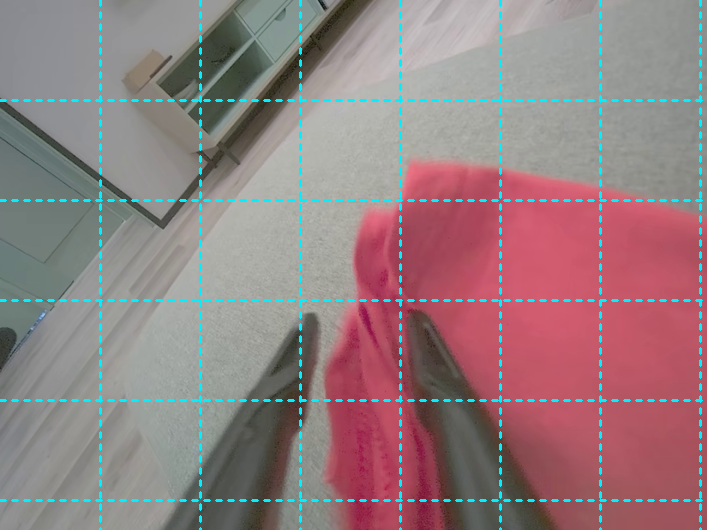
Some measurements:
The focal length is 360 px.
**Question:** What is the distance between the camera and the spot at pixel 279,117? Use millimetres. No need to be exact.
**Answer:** 1999 millimeters.

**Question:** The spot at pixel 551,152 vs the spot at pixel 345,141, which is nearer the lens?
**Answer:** The spot at pixel 551,152.

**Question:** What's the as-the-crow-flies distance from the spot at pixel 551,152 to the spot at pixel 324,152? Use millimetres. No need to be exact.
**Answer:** 248 millimeters.

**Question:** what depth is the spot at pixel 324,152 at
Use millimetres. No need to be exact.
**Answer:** 392 millimeters.

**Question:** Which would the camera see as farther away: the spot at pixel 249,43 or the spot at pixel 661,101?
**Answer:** The spot at pixel 249,43.

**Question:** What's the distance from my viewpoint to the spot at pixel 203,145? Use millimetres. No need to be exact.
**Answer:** 2006 millimeters.

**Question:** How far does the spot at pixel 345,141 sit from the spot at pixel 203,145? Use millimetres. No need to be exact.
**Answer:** 1890 millimeters.

